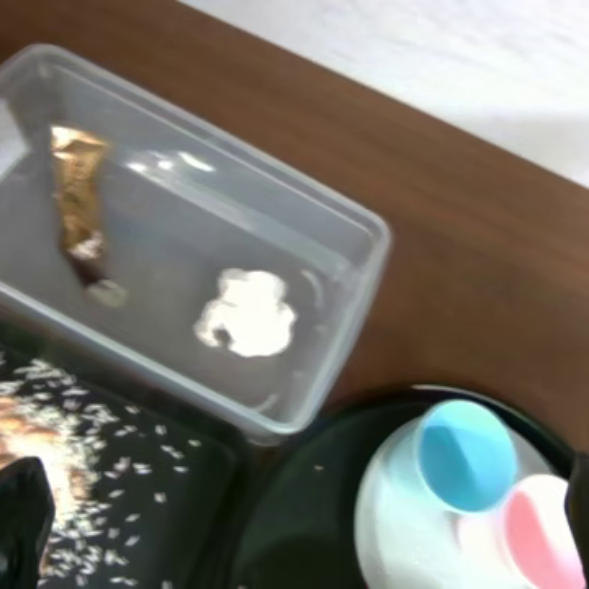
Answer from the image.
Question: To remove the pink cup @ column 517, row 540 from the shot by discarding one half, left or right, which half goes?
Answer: right

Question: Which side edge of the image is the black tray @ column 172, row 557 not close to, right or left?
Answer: right

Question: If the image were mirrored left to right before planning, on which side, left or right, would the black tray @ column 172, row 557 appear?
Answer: right

